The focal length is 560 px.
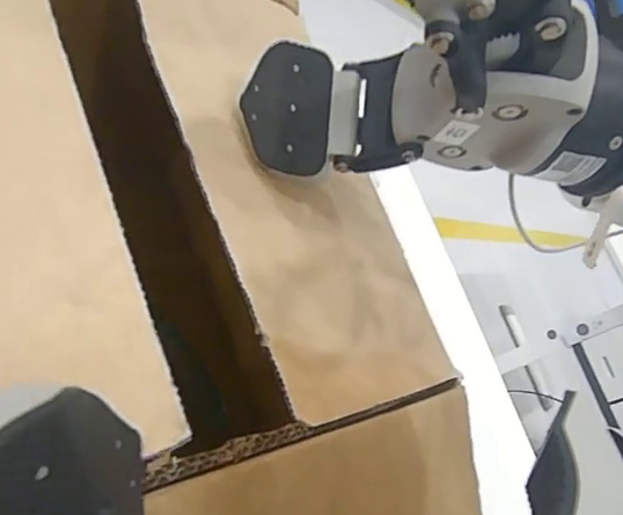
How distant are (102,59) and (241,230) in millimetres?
145

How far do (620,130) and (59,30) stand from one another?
0.833 ft

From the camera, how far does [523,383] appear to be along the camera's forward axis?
207.7 centimetres

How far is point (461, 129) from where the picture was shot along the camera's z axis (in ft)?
0.74

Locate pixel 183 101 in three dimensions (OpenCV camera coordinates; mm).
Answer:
(-52, -63, 239)

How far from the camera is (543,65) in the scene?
20.1 cm

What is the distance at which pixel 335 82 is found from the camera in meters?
0.26

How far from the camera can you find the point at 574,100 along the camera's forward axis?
20.6 centimetres

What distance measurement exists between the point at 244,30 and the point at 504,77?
5.63 inches

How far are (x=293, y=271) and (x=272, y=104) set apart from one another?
0.07m

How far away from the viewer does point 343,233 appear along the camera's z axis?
0.897 feet

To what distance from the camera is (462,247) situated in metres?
2.46

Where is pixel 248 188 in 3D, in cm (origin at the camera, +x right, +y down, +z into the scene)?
(-2.6, -2.8, 24.2)

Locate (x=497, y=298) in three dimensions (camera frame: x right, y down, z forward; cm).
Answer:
(79.7, 18.0, 242.5)

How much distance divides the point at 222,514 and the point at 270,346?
0.228 feet

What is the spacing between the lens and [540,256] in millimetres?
3060

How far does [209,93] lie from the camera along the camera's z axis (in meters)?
0.25
